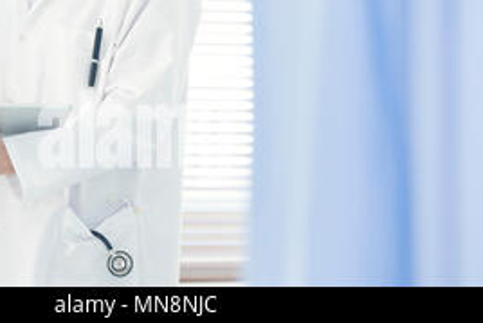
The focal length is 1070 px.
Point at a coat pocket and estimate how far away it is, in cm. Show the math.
Position in the image: (96, 253)
Edges: (47, 271), (137, 239)
Size in pixels = √((137 - 47)² + (271 - 239)²) = 96 px
Real size ≈ 16.4 cm
Depth = focal length × real size / size in pixels = 1070 × 16.4 / 96 = 182.8 cm
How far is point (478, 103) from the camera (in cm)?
153.6
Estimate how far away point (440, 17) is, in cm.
157.6
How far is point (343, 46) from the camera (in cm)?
162.7
